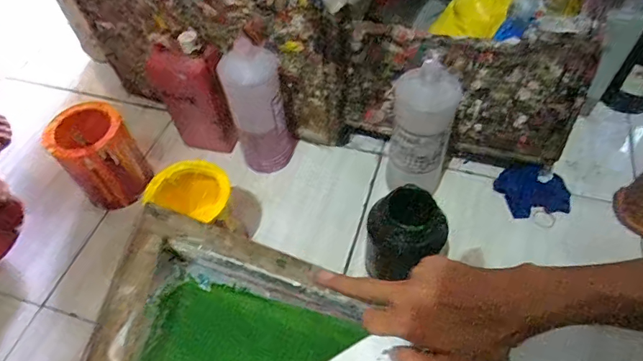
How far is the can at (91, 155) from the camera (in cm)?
70.6
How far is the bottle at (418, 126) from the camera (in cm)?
63.8
